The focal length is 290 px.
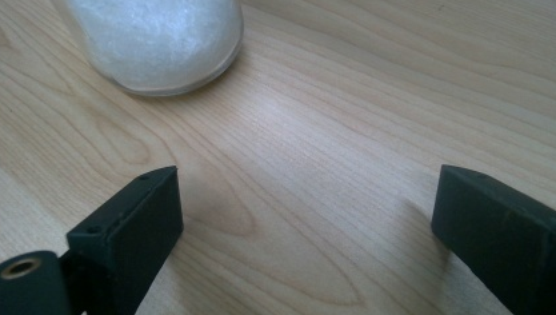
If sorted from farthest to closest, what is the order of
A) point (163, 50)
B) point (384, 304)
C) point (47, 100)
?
point (47, 100), point (163, 50), point (384, 304)

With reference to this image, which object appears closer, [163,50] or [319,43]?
[163,50]

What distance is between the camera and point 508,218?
0.217 ft

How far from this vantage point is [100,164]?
13.2 cm

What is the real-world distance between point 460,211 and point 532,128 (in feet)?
0.345

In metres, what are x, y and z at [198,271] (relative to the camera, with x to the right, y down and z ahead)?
(-0.030, 0.043, 0.110)

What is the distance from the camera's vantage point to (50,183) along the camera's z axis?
0.127 meters

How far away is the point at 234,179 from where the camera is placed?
13.0cm

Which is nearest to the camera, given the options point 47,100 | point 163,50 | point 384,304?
point 384,304

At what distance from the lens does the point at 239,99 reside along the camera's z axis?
0.153 metres

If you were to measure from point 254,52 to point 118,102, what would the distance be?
0.261 feet

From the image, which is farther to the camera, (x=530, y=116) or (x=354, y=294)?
(x=530, y=116)

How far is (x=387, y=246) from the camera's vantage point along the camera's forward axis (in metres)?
0.116

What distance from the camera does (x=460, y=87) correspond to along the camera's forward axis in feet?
0.527

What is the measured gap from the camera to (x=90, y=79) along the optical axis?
0.518ft

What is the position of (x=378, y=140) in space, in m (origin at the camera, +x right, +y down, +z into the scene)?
(0.049, -0.008, 0.141)

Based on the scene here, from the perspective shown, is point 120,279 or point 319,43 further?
point 319,43

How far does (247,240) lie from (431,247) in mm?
74

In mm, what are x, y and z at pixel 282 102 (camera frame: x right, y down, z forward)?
(2, -29, 153)

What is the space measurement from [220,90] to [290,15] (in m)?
0.077

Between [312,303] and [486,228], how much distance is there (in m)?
0.062

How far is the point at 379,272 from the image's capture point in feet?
0.364

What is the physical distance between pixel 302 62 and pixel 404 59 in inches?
2.42
